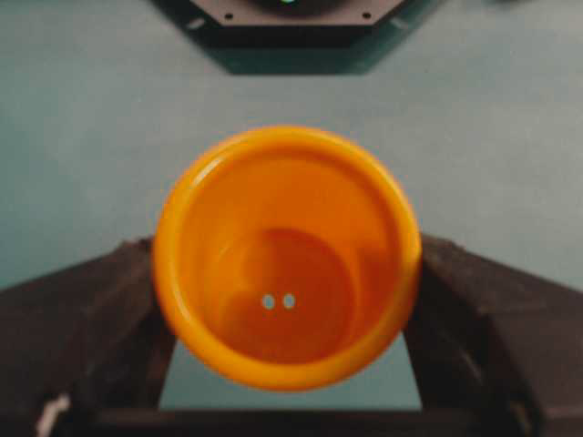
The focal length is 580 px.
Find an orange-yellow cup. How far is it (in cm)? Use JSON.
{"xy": [288, 241], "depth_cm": 15.6}
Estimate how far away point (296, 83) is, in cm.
34.1
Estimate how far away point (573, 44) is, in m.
0.352
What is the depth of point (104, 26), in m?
0.367
